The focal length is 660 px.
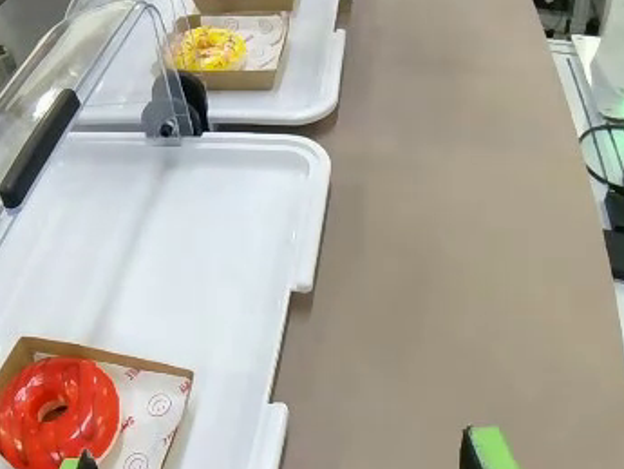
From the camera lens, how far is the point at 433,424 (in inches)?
17.16

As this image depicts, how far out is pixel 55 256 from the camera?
0.544m

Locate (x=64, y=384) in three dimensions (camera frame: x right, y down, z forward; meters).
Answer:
(-0.168, 0.103, 0.418)

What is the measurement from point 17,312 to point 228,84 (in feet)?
1.104

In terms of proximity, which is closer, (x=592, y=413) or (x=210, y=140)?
(x=592, y=413)

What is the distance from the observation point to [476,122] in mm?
663

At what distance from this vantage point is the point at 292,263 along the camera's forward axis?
1.672 ft

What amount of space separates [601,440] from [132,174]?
0.468 m

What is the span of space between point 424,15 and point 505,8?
120 mm

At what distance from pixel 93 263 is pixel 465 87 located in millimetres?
439

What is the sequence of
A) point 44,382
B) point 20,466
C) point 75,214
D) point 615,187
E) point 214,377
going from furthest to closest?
point 615,187
point 75,214
point 214,377
point 44,382
point 20,466

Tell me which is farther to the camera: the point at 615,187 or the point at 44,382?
the point at 615,187

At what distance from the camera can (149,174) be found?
610 mm

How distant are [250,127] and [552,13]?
89.75 inches

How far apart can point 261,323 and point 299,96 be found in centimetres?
28.5

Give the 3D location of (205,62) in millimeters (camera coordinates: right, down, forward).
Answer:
(-114, -190, 701)

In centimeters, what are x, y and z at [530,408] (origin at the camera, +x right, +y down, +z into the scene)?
(15.9, 12.1, 44.1)

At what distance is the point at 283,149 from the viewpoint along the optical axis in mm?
604

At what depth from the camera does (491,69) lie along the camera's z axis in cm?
73.3

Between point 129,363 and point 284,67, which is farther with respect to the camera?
point 284,67

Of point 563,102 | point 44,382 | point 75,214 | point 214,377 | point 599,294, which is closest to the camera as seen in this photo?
point 44,382

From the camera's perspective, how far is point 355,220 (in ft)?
1.874

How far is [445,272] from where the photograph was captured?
528 mm
